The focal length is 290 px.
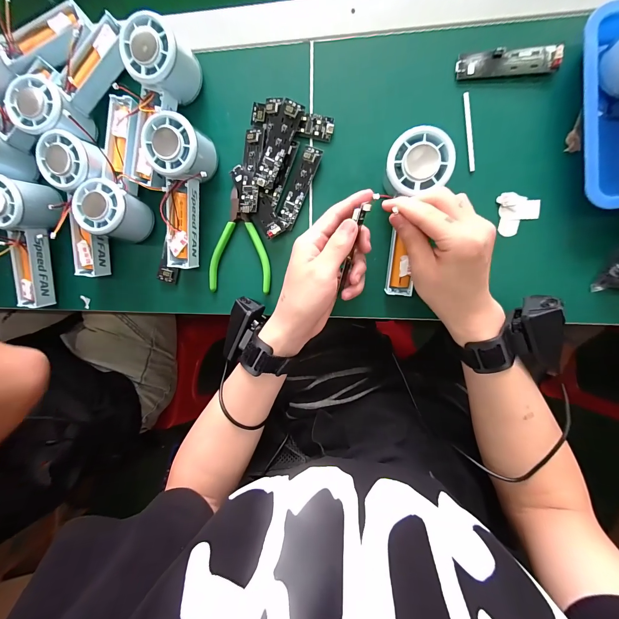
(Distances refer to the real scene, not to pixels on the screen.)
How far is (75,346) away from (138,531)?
436mm

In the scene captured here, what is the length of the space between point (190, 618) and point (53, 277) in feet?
1.338

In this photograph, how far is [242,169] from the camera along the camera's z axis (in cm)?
33.2

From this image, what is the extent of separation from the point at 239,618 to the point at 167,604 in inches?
1.88

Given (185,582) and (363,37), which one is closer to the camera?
(185,582)

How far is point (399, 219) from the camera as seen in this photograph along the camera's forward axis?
0.251 metres

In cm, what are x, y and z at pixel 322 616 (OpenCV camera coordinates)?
(0.9, 20.6, 19.5)

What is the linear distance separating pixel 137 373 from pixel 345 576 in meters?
0.503

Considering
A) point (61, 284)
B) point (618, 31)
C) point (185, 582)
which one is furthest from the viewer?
point (61, 284)

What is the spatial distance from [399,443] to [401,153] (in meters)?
0.317

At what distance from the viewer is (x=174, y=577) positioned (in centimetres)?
20.4

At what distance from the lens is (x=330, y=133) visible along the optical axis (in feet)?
1.040

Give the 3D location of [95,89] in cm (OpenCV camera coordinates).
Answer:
(-24.5, -25.2, 33.3)

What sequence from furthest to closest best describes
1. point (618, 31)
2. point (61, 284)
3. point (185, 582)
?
point (61, 284) > point (618, 31) > point (185, 582)

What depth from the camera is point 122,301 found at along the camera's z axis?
0.397 meters

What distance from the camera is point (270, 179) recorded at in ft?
1.054

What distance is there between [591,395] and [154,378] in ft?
3.638

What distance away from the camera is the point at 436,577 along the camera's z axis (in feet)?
0.680

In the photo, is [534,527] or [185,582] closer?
[185,582]

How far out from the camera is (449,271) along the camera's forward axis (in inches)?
9.36

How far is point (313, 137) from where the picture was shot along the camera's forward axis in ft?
1.052

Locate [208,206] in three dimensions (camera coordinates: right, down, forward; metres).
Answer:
(-0.120, -0.123, 0.345)

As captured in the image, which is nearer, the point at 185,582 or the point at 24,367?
the point at 185,582
